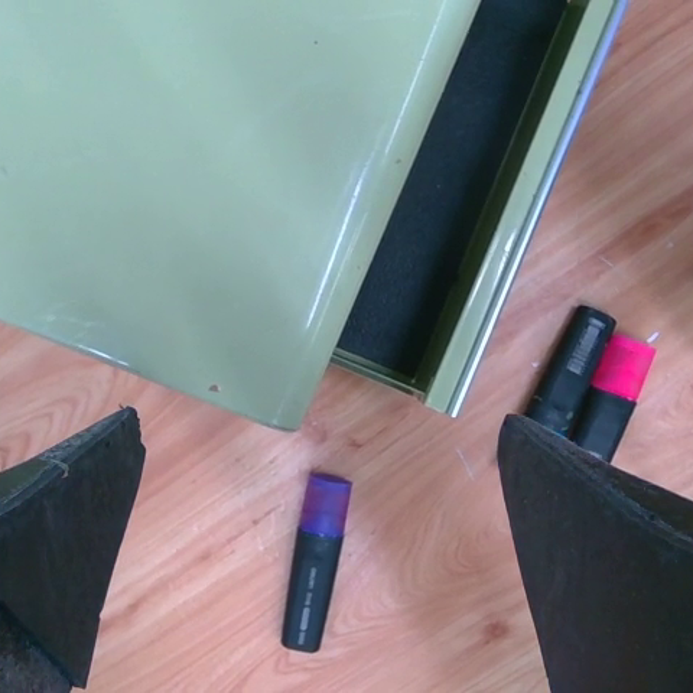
Measured at the fingertips, my distance to the purple marker seen at (x=328, y=491) is 218 mm.
